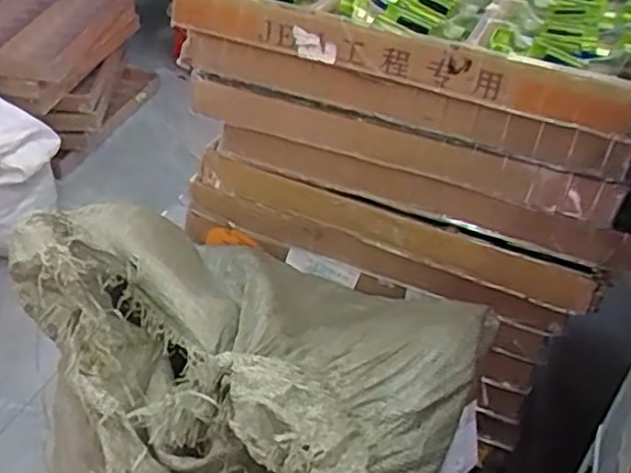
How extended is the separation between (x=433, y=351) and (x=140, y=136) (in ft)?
4.936

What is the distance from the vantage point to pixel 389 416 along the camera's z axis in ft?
1.827

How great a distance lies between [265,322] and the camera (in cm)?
64.6

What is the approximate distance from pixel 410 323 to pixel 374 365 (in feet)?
0.288

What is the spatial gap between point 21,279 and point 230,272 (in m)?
0.252

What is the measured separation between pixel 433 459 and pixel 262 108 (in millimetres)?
383

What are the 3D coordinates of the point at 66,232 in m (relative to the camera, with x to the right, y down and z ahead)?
(-0.236, -0.003, 0.627)

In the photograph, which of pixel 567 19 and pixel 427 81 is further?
pixel 567 19

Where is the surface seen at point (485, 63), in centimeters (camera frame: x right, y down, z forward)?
(14.7, -15.0, 58.5)

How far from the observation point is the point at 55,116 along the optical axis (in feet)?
5.612

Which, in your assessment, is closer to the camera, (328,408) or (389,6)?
(328,408)

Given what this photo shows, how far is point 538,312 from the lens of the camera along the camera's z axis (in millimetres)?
725

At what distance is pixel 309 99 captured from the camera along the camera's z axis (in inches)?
27.10

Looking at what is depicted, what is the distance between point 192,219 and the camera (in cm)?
85.3

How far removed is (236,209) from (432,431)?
37.1 cm

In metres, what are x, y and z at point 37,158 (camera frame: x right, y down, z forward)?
(-0.591, -0.164, 1.396)

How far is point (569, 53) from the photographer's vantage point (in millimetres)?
643

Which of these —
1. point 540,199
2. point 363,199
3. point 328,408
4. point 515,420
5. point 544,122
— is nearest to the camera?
point 328,408

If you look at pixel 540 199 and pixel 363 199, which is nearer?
pixel 540 199

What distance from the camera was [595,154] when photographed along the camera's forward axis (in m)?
0.604

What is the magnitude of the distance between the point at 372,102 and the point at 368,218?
0.142 m

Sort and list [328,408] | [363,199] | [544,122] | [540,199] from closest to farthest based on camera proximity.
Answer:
[328,408] < [544,122] < [540,199] < [363,199]

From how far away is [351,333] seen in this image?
655mm
